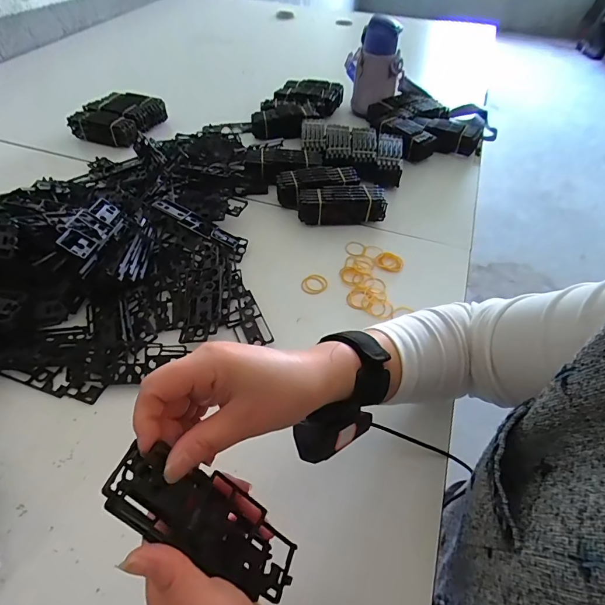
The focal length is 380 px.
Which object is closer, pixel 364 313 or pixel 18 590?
pixel 18 590

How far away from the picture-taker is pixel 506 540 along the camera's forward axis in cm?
24.0

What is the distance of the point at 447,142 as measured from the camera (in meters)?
0.724

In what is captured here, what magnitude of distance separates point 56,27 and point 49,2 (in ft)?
0.196

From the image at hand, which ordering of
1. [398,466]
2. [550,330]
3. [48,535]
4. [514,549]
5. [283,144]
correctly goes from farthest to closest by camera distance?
[283,144], [398,466], [48,535], [550,330], [514,549]

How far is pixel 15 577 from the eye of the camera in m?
0.297

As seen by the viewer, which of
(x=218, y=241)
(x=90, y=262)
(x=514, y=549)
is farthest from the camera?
(x=218, y=241)

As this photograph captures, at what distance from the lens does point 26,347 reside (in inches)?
16.53

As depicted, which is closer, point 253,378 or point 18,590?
point 253,378

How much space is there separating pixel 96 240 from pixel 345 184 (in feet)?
1.183

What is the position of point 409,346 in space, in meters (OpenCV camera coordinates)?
(0.086, 0.035, 0.308)

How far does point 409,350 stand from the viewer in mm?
305

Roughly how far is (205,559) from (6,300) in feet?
1.201

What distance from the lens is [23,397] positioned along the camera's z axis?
15.53 inches

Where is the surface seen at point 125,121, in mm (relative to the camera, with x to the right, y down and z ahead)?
(-333, -340, 718)

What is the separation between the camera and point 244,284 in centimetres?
49.7

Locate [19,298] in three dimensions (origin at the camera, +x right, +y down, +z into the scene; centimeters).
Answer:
(-31.4, -0.5, 42.5)

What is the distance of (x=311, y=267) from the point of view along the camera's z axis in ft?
1.716

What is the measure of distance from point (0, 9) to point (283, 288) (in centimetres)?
119.8

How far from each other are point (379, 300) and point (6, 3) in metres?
1.302

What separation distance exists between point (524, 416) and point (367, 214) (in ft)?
1.272

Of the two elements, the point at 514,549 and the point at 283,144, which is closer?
the point at 514,549

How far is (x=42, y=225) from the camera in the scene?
0.458 meters
